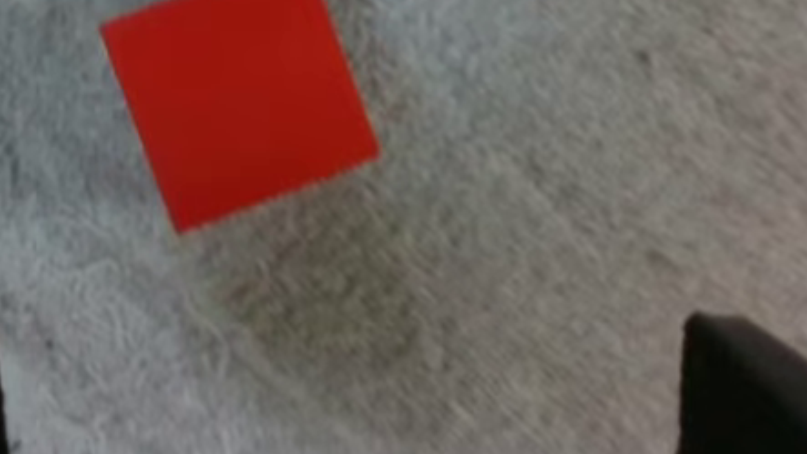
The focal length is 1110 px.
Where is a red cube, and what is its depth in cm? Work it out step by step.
Location: (230, 68)
Endpoints: (139, 129), (341, 52)
Apparent size = √((341 - 139)² + (129 - 52)²) = 216 px
Physical size ≈ 3.8 cm
Distance = focal length × physical size / apparent size = 1110 × 3.8 / 216 = 19.5 cm
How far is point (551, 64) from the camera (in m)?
0.232
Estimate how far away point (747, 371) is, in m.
0.095
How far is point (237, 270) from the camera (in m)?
0.232
